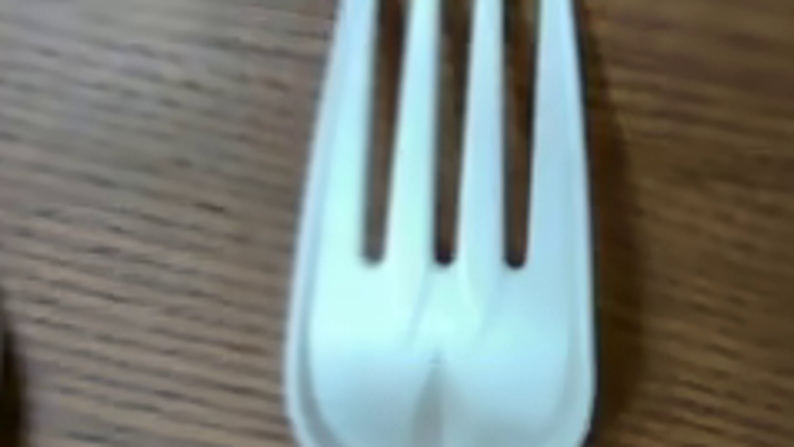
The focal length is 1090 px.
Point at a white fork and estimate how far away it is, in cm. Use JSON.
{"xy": [438, 351], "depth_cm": 9.7}
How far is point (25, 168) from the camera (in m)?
0.110
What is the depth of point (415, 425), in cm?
10.0
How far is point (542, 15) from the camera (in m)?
0.107
